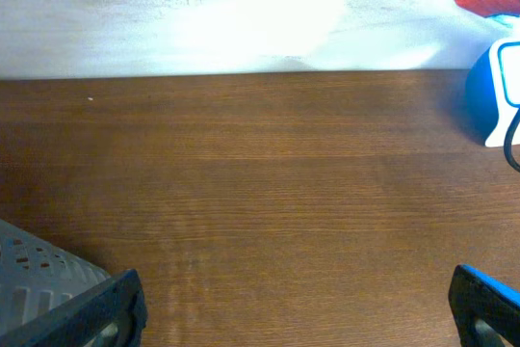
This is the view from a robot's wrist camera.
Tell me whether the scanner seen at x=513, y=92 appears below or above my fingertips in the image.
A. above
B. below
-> A
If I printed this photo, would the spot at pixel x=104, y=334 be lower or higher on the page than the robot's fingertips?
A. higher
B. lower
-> B
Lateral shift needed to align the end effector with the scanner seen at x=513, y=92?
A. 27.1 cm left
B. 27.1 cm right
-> B
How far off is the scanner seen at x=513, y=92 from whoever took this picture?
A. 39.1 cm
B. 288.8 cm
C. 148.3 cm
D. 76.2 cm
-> A
